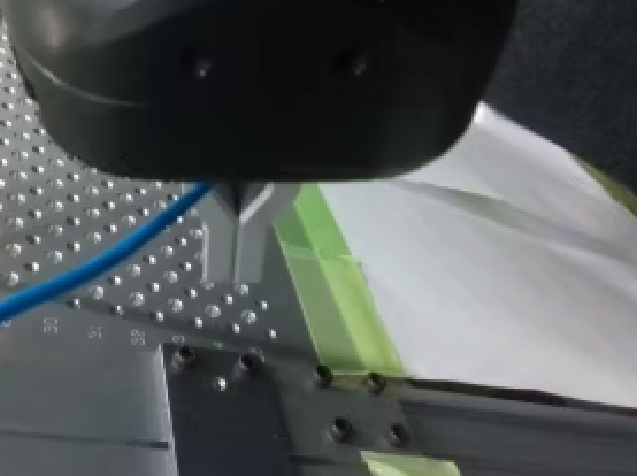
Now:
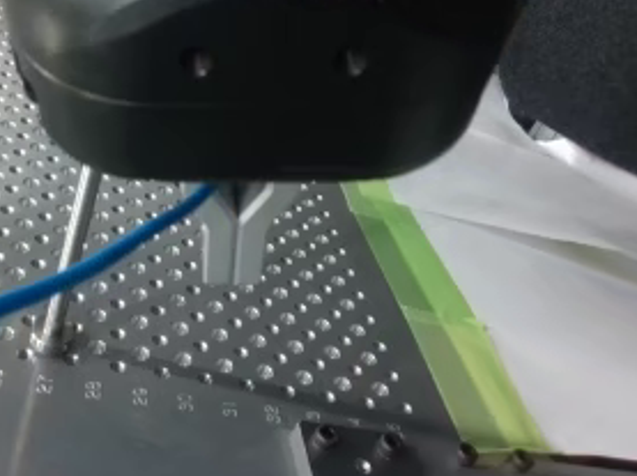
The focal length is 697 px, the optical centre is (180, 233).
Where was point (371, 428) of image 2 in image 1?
[233, 351]
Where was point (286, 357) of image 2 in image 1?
[159, 286]
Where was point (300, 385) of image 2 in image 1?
[169, 311]
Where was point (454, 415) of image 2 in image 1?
[316, 340]
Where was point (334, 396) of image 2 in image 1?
[202, 322]
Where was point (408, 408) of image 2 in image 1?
[272, 333]
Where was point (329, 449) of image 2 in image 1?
[188, 368]
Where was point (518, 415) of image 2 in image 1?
[379, 342]
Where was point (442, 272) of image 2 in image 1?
[327, 213]
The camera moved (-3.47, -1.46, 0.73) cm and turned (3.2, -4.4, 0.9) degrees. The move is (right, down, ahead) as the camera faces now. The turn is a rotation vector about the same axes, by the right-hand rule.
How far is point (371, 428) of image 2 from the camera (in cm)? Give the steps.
Match in image 1: (233, 351)
Lens distortion: small
With the camera's turn undone = (233, 351) rotated by (-3.2, 4.4, -0.9) degrees = (290, 391)
Parallax in x = 290 - 371 = -81 px
Pixels from centre = 290 - 180 = 110 px
Depth = (focal length · move right - pixels from centre · move ahead) / parallax = (697 · (-3.47) - 110 · 0.73) / (-81) = (-2418.59 - 80.3) / (-81) = -2498.89 / (-81) = 30.9 cm
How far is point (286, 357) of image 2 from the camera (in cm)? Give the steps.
Match in image 1: (159, 286)
Lens distortion: small
With the camera's turn undone = (159, 286) rotated by (-3.2, 4.4, -0.9) degrees = (214, 325)
Parallax in x = 214 - 286 = -72 px
Pixels from centre = 214 - 180 = 34 px
Depth = (focal length · move right - pixels from centre · move ahead) / parallax = (697 · (-3.47) - 34 · 0.73) / (-72) = (-2418.59 - 24.82) / (-72) = -2443.41 / (-72) = 33.9 cm
